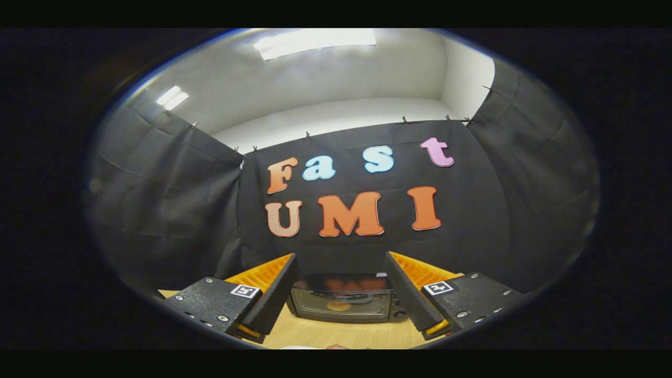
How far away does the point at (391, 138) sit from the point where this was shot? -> Depth: 105 centimetres.
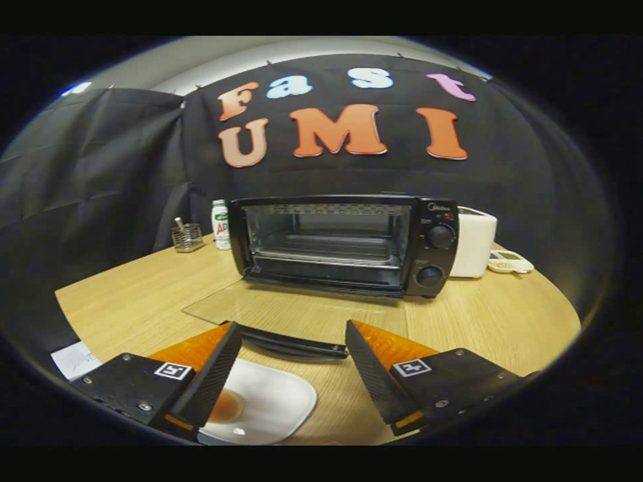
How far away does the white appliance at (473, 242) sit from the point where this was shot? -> Depth: 33 centimetres.
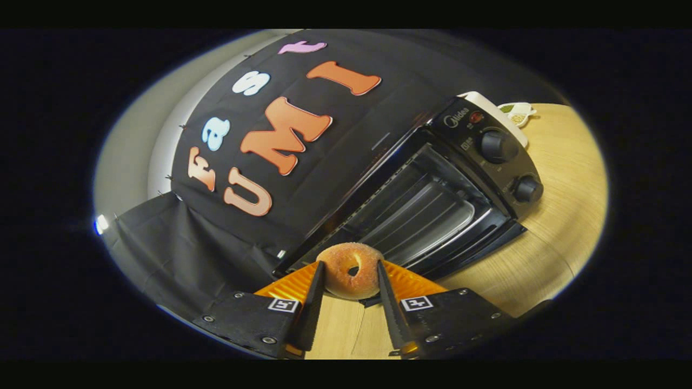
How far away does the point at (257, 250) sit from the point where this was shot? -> Depth: 97 centimetres.
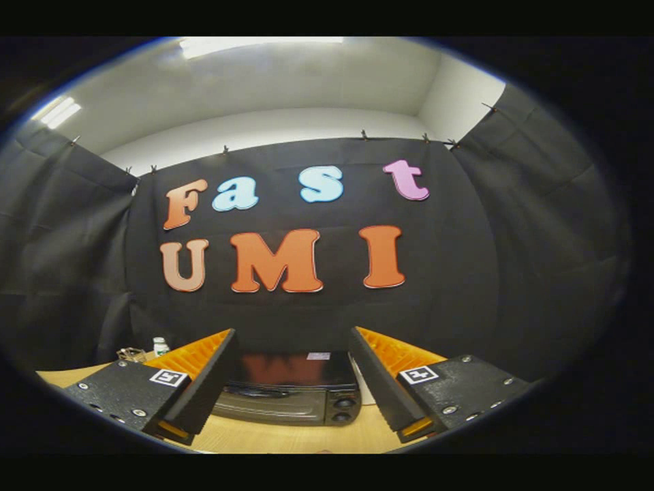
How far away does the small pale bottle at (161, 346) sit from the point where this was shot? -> Depth: 47 centimetres.
